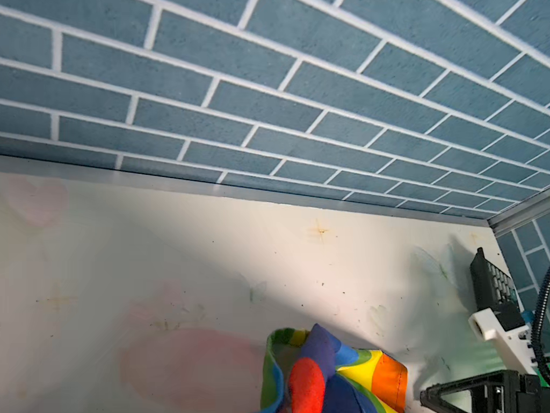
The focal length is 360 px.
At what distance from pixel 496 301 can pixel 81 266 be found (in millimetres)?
610

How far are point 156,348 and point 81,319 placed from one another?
7.1 centimetres

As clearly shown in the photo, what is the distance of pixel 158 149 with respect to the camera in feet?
1.32

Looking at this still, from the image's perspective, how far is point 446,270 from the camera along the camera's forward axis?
628 millimetres

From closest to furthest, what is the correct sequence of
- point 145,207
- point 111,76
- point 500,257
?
1. point 111,76
2. point 145,207
3. point 500,257

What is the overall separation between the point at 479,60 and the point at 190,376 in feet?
1.33

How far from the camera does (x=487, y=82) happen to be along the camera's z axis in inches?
16.67

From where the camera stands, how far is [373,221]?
578 mm

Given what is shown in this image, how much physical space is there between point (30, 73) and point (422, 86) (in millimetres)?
365

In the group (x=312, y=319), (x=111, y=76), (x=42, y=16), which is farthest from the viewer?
(x=312, y=319)

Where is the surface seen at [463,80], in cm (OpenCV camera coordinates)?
(19.5, -11.8, 41.3)

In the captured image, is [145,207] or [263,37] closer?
[263,37]

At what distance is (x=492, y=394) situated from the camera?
362 millimetres

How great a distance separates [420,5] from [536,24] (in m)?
0.13

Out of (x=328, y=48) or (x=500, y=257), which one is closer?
(x=328, y=48)

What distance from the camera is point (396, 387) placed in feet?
1.29

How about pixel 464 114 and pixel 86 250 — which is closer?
pixel 86 250

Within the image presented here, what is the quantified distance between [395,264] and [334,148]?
210 mm

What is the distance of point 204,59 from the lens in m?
0.32

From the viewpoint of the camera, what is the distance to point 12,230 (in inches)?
12.04

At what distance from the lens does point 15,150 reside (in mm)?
356

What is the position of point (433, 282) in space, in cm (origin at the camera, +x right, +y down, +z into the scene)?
(25.6, 12.1, 59.4)

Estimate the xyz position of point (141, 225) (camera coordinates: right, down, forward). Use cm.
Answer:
(-14.1, 2.1, 37.3)
